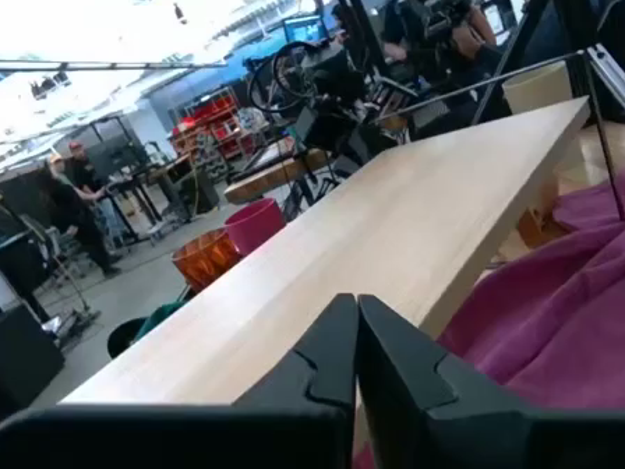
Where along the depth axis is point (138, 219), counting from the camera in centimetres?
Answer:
about 524.1cm
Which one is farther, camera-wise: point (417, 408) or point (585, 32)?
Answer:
point (585, 32)
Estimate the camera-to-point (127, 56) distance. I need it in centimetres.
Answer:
about 474.4cm
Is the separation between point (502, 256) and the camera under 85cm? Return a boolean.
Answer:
true
